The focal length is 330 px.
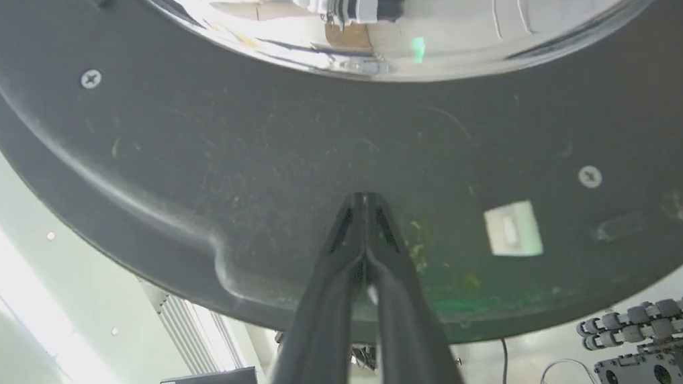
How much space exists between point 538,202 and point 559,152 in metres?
0.028

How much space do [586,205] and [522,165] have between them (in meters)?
0.031

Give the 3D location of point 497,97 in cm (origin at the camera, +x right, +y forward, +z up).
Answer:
(7.6, 15.5, 4.6)

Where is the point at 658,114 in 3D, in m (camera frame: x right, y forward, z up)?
(0.145, 0.139, 0.035)

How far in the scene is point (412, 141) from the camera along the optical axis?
0.149m

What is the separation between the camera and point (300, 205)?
0.137 m

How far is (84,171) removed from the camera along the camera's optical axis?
0.132 meters

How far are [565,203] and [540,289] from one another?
0.137ft

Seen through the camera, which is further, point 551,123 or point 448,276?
point 551,123

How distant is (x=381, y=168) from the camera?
14.4cm

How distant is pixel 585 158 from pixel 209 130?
170mm

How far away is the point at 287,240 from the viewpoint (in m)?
0.131

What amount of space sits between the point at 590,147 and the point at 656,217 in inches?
1.55

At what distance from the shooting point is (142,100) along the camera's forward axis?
0.149 metres

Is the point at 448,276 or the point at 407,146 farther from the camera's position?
the point at 407,146

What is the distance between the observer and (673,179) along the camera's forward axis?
0.429 ft

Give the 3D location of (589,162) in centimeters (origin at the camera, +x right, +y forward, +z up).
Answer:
(11.3, 14.3, 1.3)

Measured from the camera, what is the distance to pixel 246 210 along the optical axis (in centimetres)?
13.5

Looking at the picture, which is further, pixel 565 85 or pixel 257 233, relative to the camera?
pixel 565 85

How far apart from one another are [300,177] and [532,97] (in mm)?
117

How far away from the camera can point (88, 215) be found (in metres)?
0.126
